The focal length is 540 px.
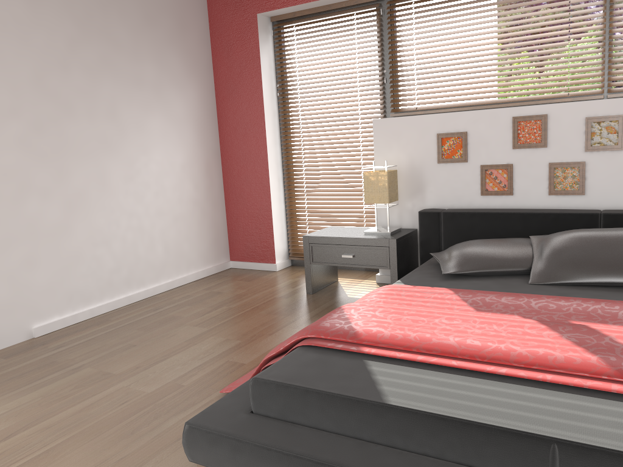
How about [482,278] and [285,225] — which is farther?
[285,225]

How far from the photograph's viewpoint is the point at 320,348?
1.98 meters

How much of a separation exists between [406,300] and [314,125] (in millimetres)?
2356

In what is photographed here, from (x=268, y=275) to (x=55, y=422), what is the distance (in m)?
2.41

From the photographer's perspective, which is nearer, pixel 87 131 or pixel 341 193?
pixel 87 131

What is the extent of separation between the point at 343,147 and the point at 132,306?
1996mm

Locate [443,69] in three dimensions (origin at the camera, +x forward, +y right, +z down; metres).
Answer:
(3.82, 0.94, -1.17)

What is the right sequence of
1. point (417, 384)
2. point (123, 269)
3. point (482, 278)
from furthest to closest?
point (123, 269) > point (482, 278) > point (417, 384)

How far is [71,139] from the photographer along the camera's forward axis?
11.4 feet

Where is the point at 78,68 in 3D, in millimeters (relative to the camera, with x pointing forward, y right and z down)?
(3493, -1506, -1069)

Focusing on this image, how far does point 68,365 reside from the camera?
2.81 metres

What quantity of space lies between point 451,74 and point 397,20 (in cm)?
58

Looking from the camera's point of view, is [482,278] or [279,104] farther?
[279,104]

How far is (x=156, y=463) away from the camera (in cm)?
187

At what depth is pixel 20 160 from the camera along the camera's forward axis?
3177 mm

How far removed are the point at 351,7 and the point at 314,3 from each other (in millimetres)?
285

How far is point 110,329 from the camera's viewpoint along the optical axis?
11.0 feet

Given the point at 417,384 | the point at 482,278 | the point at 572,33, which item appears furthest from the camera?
the point at 572,33

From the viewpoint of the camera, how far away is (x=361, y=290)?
386cm

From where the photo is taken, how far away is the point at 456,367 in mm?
1709

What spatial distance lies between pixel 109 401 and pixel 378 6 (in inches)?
128

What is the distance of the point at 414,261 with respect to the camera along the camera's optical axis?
374cm

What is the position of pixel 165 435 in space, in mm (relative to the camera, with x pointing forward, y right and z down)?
(2042, -554, 766)
